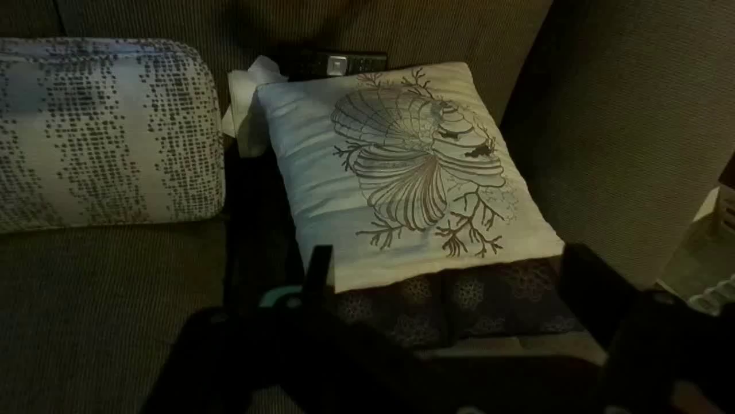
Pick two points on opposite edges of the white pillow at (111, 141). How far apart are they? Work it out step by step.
True span ≈ 28.0 cm
Edges: (111, 38), (112, 224)
Apparent span = √((112 − 111)² + (224 − 38)²) = 186 px
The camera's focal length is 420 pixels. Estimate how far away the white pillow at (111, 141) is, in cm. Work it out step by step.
Distance from the camera = focal length × true span ÷ apparent span = 420 × 28.0 ÷ 186 = 63.2 cm
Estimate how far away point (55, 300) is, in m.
0.615
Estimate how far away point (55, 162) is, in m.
0.570
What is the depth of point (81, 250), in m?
0.662
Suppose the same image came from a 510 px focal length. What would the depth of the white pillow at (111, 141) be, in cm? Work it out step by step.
Distance from the camera = focal length × true span ÷ apparent span = 510 × 28.0 ÷ 186 = 76.8 cm
